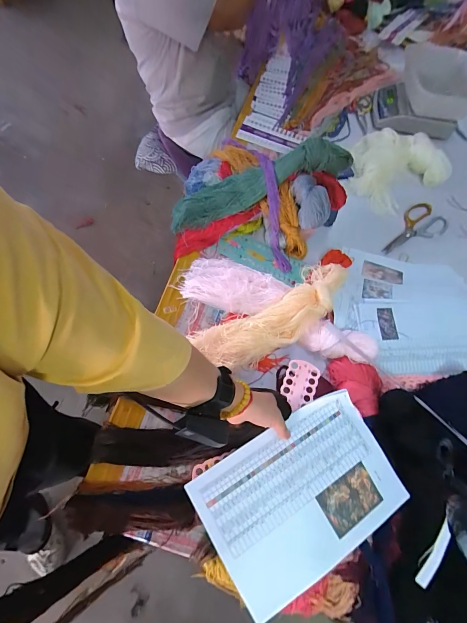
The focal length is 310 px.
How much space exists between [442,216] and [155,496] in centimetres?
90.7

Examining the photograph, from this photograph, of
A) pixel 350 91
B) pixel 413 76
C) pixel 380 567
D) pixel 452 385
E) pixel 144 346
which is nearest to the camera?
pixel 144 346

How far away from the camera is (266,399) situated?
0.469 meters

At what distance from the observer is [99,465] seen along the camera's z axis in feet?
1.794

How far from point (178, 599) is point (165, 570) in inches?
3.44

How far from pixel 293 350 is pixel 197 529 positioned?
1.182ft

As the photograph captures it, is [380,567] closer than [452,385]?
Yes

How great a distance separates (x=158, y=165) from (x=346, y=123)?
639 millimetres

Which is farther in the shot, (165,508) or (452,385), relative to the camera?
(452,385)

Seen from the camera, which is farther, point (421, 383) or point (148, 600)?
point (148, 600)

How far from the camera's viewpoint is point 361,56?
0.942 metres

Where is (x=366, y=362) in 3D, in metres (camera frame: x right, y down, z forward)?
(0.255, 0.097, 0.593)

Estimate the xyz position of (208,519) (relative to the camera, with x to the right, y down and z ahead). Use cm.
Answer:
(-3.7, 30.6, 45.6)

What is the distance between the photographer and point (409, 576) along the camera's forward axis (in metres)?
0.481

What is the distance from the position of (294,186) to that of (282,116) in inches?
15.33

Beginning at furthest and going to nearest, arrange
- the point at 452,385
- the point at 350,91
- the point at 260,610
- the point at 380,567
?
1. the point at 350,91
2. the point at 452,385
3. the point at 380,567
4. the point at 260,610

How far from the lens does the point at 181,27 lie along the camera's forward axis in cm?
74.2

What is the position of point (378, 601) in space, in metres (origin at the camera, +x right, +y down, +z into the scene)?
(0.219, 0.439, 0.468)

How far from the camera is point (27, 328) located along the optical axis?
18.8cm

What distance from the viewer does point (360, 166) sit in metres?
0.820

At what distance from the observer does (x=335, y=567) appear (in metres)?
0.472

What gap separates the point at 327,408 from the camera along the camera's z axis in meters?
0.512

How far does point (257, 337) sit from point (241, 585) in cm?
38.4
